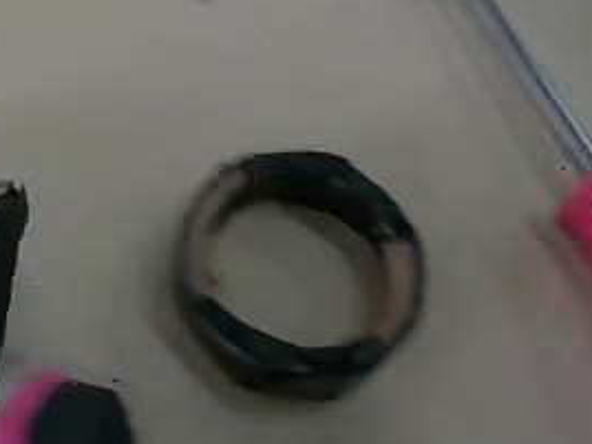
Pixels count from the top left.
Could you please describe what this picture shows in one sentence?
A blurry close-up shows a dark ring-shaped object with some lighter brownish patches lying on a pale greyish surface, with black and pink parts at the edges and a thin, shiny rod-like item at the upper right.
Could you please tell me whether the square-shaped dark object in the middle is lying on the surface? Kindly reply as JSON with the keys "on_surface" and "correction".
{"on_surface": true, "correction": "The dark object in the middle is ring-shaped, not square."}
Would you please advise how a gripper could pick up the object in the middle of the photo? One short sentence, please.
Place one finger inside the opening and one outside, then gently close on the band.
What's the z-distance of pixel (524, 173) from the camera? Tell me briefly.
Looks like 17 centimetres.
